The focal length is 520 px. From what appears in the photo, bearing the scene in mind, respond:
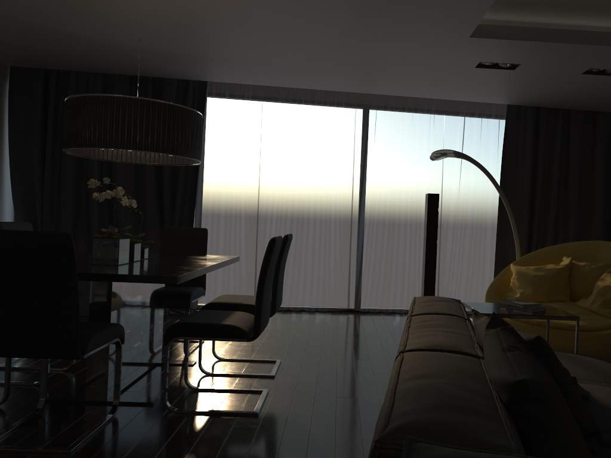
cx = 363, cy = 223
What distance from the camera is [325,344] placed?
4.54m

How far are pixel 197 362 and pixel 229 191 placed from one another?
2671 millimetres

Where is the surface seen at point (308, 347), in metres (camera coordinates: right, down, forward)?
(-0.46, 1.04, 4.40)

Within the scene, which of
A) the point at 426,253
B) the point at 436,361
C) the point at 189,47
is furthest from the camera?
the point at 189,47

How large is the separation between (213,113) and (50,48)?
1.74 metres

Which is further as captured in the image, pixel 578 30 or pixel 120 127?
pixel 578 30

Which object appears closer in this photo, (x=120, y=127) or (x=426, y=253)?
(x=120, y=127)

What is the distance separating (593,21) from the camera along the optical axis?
4.02 metres

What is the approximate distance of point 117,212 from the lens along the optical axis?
5.66 metres

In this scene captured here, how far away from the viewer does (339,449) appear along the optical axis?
2446mm

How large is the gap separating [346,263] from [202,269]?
329cm

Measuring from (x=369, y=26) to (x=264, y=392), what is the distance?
2.63m

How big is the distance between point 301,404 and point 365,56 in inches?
115

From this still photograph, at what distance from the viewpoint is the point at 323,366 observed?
3.86 meters

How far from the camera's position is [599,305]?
4134 millimetres

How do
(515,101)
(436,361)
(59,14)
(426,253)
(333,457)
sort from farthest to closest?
(515,101)
(59,14)
(426,253)
(333,457)
(436,361)

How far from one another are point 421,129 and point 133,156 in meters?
3.81

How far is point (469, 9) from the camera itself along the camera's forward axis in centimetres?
345

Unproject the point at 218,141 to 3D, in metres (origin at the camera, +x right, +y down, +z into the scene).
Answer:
(-1.65, -0.94, 6.01)

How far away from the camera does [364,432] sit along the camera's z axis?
2.67m

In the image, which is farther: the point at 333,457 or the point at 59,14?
the point at 59,14

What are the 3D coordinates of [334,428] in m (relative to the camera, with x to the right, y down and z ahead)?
(-0.15, 1.05, 2.70)

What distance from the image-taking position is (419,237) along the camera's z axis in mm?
6395
